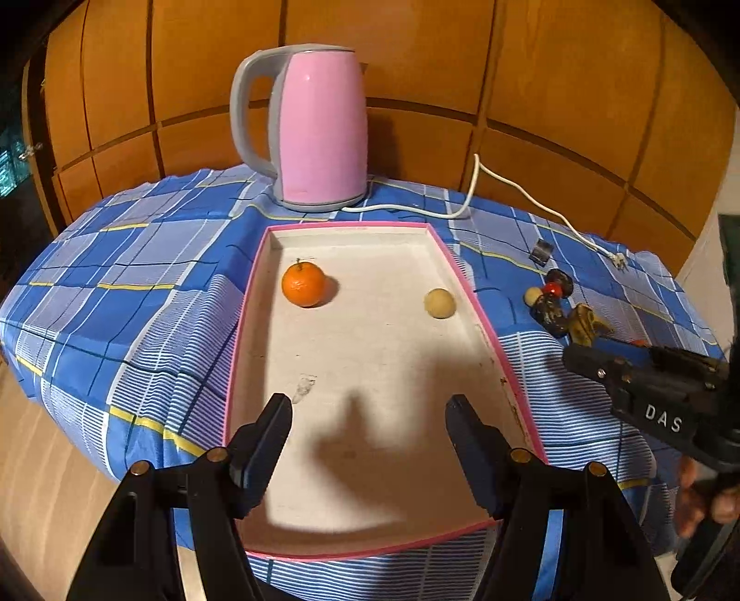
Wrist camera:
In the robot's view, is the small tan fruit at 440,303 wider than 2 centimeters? yep
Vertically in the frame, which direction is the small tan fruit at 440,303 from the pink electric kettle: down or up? down
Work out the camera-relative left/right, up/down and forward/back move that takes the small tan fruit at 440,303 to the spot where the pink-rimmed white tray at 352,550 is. left by 7.3 centimeters, down by 13.3 centimeters, back by 13.8 centimeters
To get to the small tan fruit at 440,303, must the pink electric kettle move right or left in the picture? right
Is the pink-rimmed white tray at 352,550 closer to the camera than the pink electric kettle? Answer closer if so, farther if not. closer
